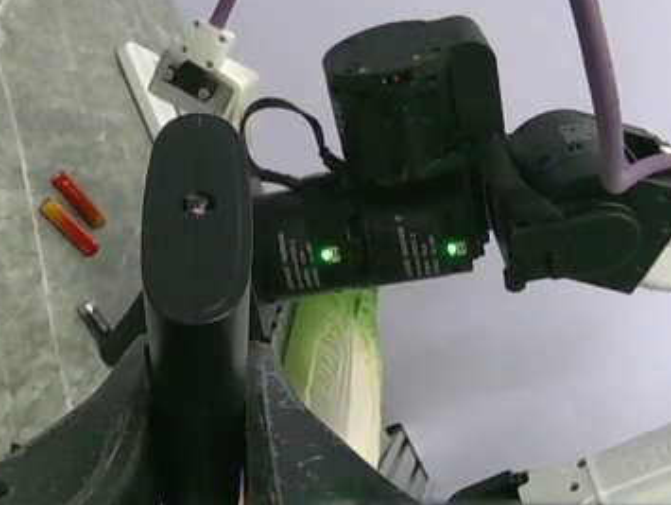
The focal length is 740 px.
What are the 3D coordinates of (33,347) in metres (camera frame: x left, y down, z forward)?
(0.152, 0.048, 0.357)

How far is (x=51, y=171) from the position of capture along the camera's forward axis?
444 millimetres

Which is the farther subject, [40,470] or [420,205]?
[420,205]

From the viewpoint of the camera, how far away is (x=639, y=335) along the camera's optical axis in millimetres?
786

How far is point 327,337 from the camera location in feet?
2.014

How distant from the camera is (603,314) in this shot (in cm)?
79.1

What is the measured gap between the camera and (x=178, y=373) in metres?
0.092

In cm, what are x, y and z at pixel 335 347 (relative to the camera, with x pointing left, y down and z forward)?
(0.1, 7.6, 60.0)

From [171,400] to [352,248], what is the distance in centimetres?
26.3

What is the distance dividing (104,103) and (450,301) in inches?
17.29

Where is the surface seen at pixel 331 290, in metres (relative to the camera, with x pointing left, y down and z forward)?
(0.003, 0.019, 0.372)

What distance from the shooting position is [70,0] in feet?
1.890

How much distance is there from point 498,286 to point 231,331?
2.447 ft

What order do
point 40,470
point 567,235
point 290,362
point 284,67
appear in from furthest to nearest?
point 284,67 > point 290,362 > point 567,235 > point 40,470

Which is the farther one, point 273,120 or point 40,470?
point 273,120

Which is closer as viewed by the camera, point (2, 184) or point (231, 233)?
point (231, 233)

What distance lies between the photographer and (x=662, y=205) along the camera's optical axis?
34.0 cm

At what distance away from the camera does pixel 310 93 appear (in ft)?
2.732

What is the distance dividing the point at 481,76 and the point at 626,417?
0.588 m

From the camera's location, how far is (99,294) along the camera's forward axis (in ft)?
1.418

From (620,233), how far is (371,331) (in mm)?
334

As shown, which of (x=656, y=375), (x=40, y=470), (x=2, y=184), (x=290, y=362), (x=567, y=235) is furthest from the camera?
(x=656, y=375)

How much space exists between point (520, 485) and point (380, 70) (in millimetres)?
349
